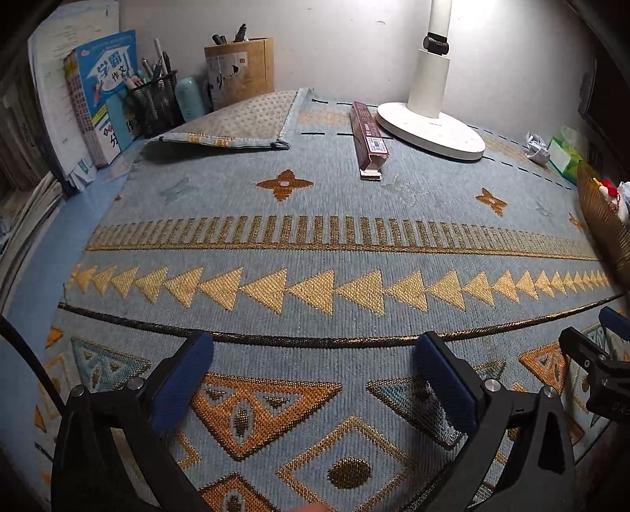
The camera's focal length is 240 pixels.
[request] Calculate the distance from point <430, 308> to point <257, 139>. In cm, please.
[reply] roughly 22.0 cm
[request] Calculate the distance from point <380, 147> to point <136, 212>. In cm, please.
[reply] roughly 22.9 cm
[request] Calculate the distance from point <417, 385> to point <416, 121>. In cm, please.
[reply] roughly 29.7 cm
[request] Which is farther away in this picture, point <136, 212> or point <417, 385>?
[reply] Looks like point <136, 212>.
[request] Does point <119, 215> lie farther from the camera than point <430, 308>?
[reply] Yes.
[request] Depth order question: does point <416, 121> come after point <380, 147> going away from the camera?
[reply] Yes.
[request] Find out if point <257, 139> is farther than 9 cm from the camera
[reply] Yes.
